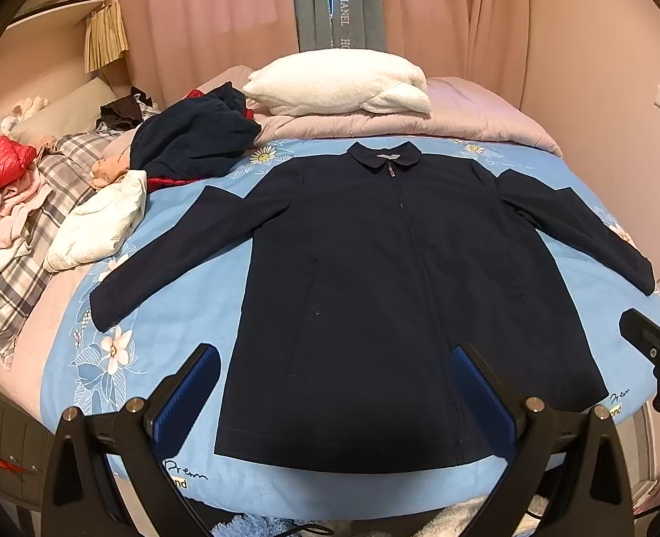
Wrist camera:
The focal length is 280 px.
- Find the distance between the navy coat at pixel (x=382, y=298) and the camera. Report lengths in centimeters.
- Depth: 36.0 cm.
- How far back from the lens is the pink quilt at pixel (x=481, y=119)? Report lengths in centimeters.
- 69.0 cm from the camera.
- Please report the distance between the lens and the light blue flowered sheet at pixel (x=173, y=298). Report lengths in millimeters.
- Close to 389 mm.
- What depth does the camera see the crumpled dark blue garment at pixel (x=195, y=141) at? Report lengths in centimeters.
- Maybe 58.8 cm.
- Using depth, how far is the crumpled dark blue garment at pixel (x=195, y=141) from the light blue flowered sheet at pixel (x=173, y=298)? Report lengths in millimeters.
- My estimate is 429 mm.
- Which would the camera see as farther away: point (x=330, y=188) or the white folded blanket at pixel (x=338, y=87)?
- It's the white folded blanket at pixel (x=338, y=87).
